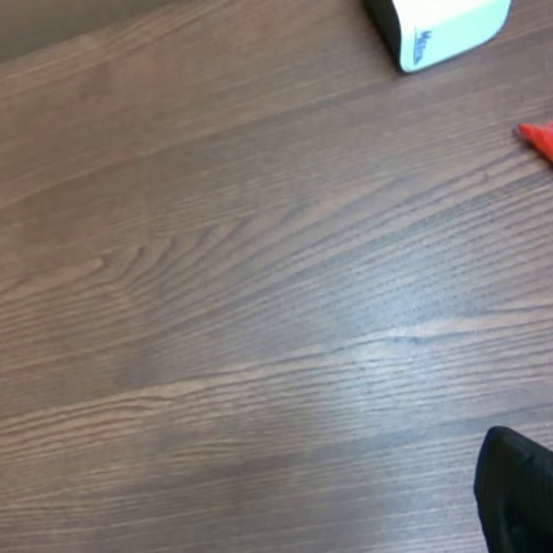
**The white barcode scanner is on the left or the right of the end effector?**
right

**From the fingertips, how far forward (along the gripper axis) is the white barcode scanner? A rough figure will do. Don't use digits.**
thirty-seven centimetres

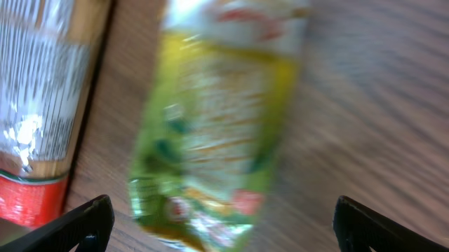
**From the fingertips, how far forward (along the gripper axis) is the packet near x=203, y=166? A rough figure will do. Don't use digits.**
two centimetres

